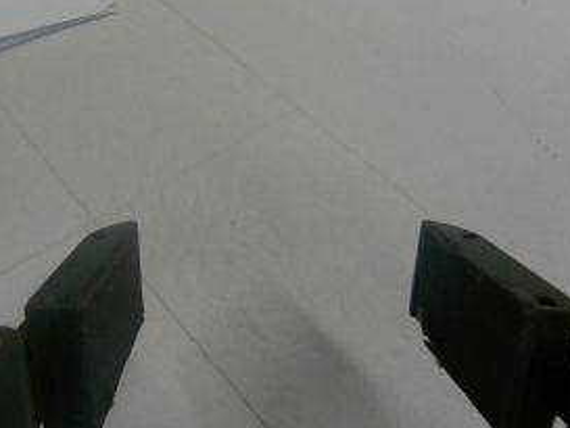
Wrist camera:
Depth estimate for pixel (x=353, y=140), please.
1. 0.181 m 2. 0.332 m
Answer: 1
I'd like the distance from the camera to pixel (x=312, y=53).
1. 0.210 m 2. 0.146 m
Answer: 1
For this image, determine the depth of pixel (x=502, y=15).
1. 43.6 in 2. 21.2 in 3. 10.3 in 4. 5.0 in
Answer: 3
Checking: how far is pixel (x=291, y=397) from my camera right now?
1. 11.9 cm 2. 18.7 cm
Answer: 1
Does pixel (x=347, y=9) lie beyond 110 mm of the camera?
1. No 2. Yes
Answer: 2
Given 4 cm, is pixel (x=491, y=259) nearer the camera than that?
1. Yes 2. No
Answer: 2
